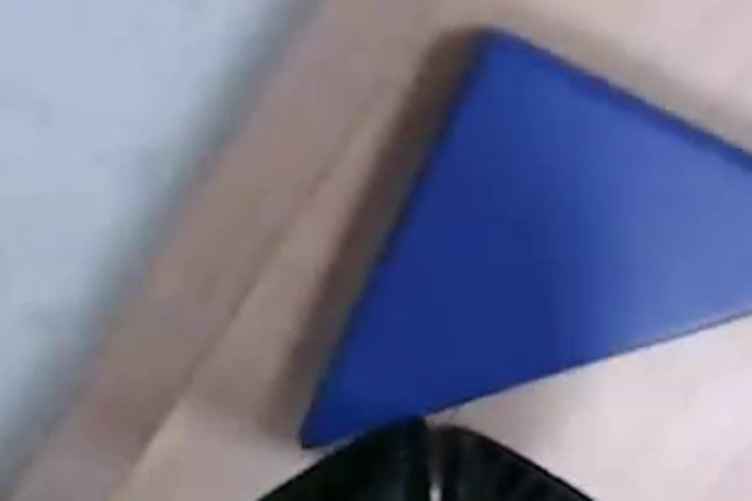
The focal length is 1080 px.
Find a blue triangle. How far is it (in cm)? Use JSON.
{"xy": [580, 228], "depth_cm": 11.3}
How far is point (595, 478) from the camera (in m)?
0.128
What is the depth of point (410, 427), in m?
0.122
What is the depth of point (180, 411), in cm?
12.5
